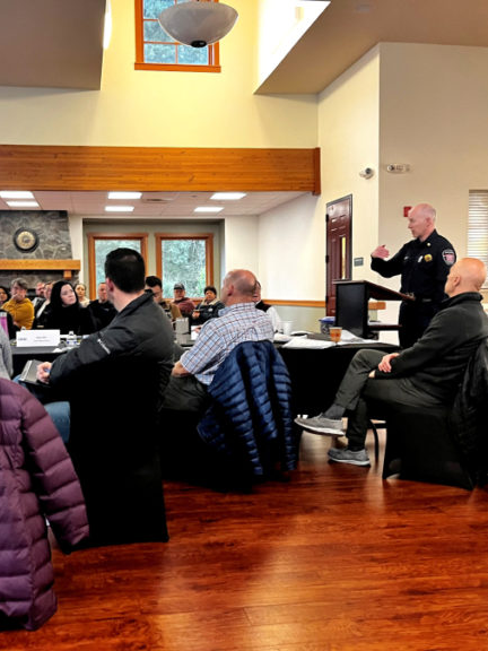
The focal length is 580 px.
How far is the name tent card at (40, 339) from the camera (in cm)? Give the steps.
Edge pixels: (15, 338), (60, 337)
Real span ≈ 29.2 cm
Span in the image = √((60 - 15)² + (338 - 337)²) = 45 px
Distance = focal length × real span / span in the image = 580 × 29.2 / 45 = 376.4 cm
